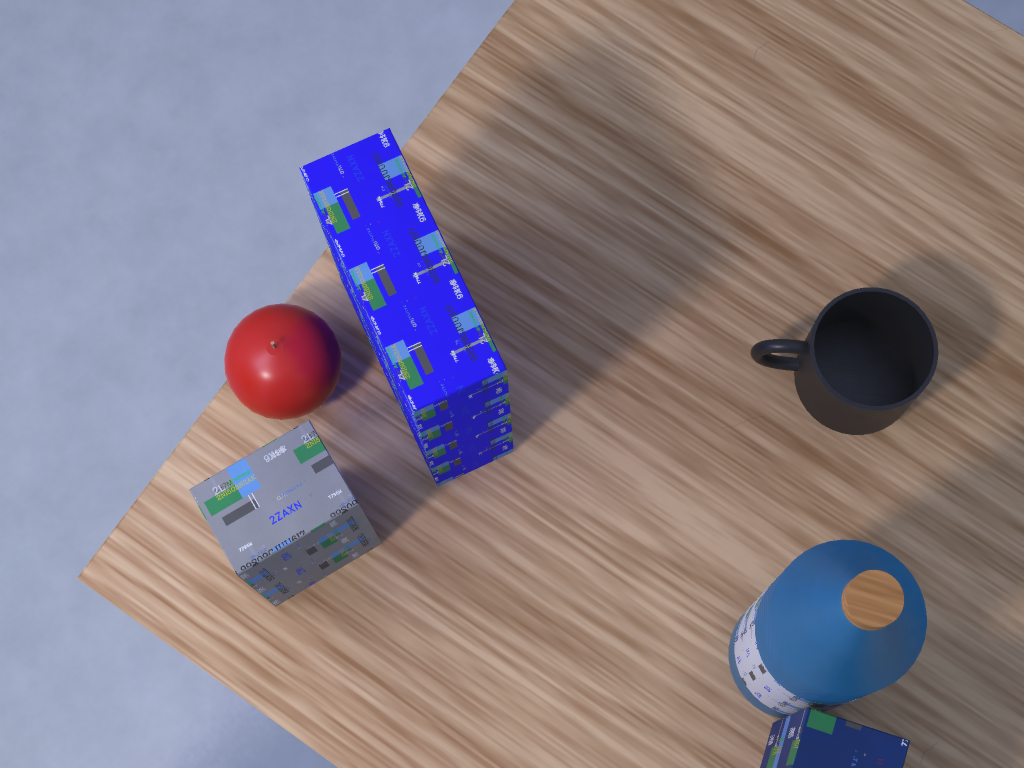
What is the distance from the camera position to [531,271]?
4.122 feet

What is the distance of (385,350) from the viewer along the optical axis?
1004 mm

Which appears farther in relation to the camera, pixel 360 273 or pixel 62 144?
pixel 62 144

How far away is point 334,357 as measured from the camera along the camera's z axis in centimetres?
118.7

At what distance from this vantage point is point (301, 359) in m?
1.17

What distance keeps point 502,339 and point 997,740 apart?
1.473ft

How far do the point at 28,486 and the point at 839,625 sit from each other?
4.315ft

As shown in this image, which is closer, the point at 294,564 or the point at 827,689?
the point at 827,689

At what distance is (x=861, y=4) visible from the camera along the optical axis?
1306 mm

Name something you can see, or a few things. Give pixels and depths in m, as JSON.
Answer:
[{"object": "mug", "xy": [859, 360], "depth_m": 1.230}]

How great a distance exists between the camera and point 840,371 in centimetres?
122.8

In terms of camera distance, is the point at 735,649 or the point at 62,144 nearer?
the point at 735,649

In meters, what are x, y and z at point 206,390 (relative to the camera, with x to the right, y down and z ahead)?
(-0.365, 0.008, 2.014)

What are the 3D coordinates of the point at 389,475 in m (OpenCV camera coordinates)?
(-0.089, 0.066, 1.219)

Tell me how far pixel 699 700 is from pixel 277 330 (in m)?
0.39

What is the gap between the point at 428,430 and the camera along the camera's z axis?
1052 millimetres

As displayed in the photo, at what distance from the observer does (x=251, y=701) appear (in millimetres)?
1180

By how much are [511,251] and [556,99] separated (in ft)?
0.42
